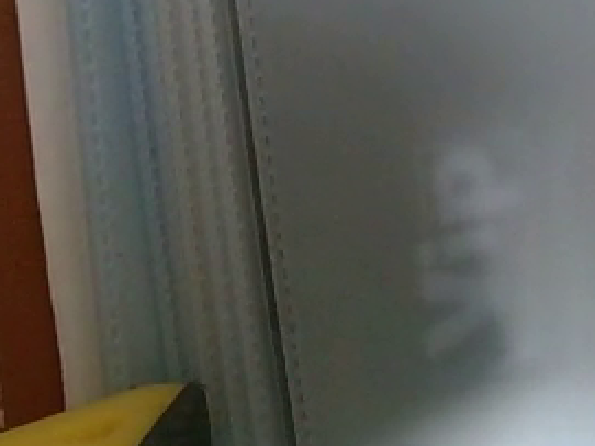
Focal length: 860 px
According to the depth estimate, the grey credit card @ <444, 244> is 10.4 centimetres from the camera.
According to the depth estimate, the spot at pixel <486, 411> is 11.1 centimetres from the camera.
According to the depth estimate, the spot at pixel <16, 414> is 9.9 centimetres from the camera.
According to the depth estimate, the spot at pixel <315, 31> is 9.3 centimetres from the camera.
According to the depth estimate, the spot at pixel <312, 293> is 9.9 centimetres from the camera.
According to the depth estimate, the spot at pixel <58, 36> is 9.1 centimetres from the camera.
